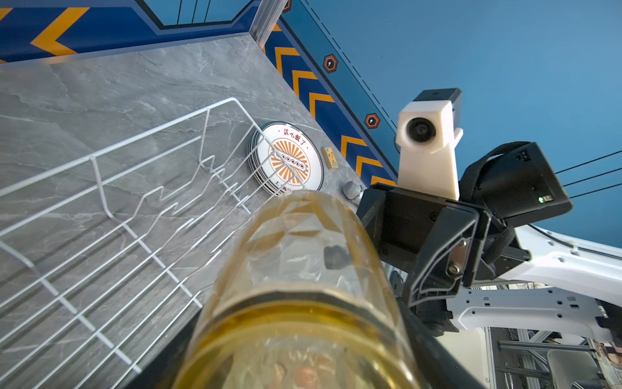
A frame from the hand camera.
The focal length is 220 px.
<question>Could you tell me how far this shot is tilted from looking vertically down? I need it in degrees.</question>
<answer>46 degrees</answer>
